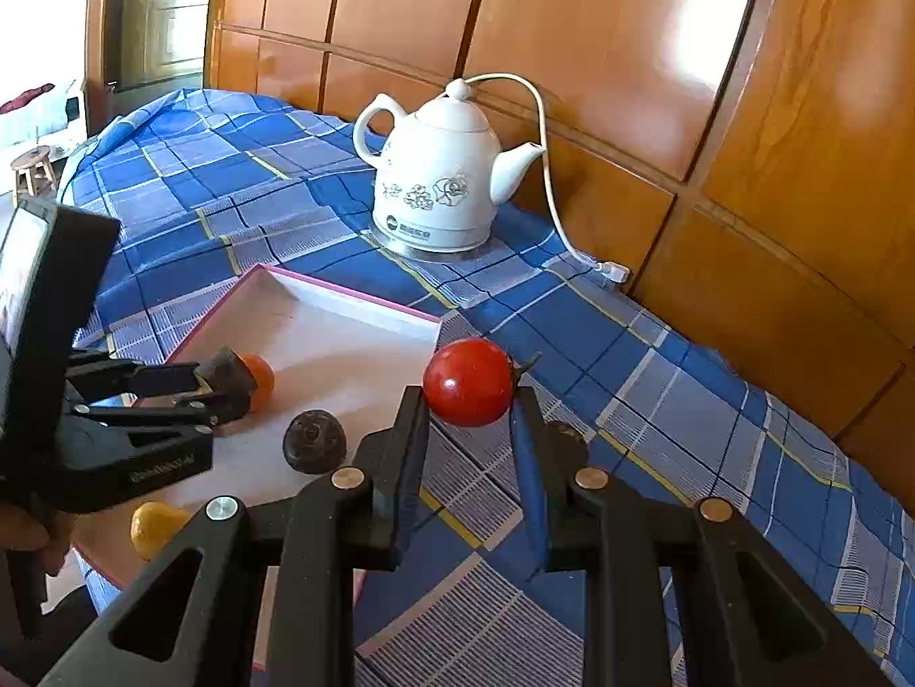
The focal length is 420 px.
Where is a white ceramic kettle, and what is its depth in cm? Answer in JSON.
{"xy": [444, 168], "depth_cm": 42.4}
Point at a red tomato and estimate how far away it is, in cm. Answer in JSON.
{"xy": [467, 377], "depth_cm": 11.0}
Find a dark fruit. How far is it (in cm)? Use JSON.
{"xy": [315, 445], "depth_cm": 24.2}
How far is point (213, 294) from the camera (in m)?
0.357
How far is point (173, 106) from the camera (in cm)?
69.1
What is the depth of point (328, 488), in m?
0.074
